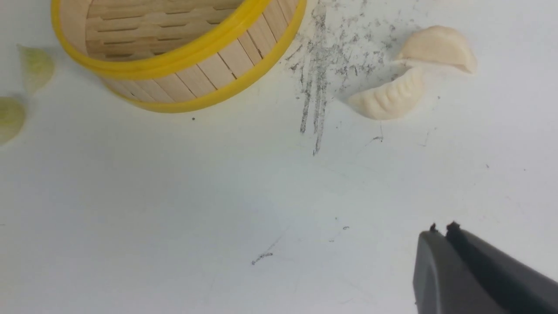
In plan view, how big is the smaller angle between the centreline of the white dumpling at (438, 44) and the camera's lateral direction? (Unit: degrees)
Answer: 23°
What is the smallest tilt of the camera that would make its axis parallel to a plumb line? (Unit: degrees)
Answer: 30°
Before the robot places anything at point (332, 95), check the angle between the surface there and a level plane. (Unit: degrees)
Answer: 0°
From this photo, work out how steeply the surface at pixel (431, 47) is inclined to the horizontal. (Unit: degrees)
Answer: 69°
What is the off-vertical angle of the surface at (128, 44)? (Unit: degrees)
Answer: 83°
